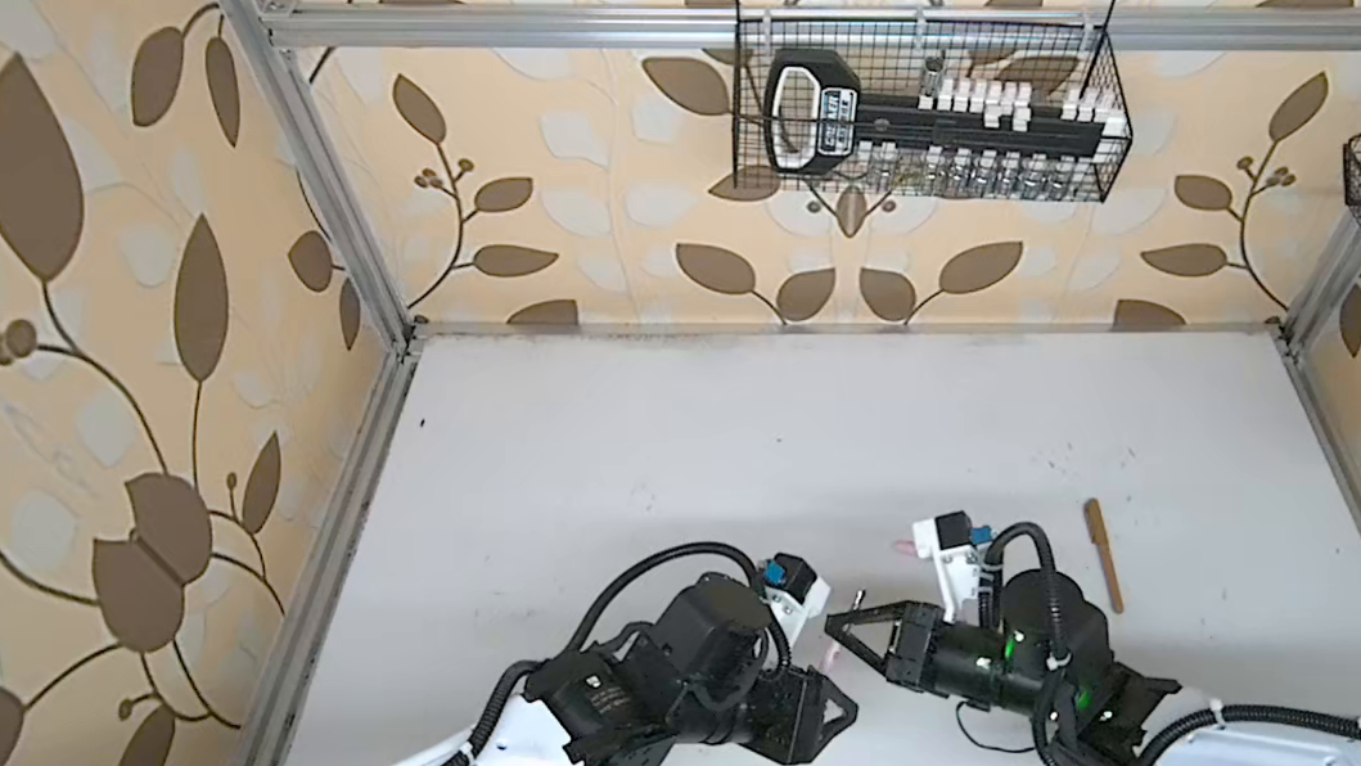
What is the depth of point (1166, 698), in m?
0.640
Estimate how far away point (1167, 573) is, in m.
0.993
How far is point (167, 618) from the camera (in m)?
0.846
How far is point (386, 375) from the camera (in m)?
1.245
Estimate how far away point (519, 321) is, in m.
1.264
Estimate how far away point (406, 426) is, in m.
1.140
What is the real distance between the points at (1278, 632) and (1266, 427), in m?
0.274
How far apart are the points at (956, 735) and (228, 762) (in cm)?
71.0
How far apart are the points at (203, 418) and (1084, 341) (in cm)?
98.6
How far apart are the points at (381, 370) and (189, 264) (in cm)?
41.1
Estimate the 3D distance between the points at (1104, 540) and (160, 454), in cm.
91.0
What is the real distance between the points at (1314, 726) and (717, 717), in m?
0.367
